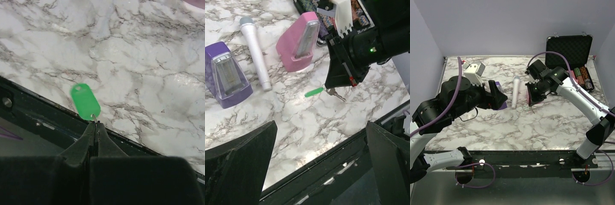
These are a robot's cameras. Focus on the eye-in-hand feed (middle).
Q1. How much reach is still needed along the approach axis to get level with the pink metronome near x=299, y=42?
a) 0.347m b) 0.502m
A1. a)

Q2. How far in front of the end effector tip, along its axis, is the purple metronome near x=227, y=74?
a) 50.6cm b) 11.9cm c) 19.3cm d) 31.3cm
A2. c)

